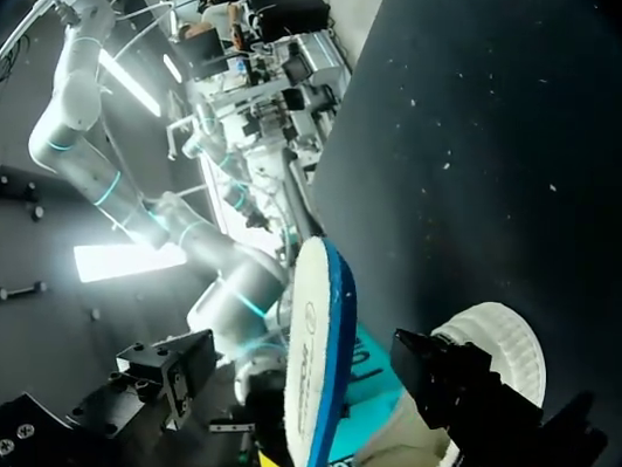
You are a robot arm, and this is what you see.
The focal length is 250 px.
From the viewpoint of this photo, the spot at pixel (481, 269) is 0.11 m away.
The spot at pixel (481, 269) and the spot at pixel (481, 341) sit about 0.04 m from each other.
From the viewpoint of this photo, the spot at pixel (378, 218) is 0.26 m away.
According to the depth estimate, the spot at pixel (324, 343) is 0.06 m from the camera.
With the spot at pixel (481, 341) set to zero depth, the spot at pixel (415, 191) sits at 0.08 m.
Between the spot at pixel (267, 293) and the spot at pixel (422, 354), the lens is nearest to the spot at pixel (422, 354).
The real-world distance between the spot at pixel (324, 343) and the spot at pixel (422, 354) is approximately 0.04 m.
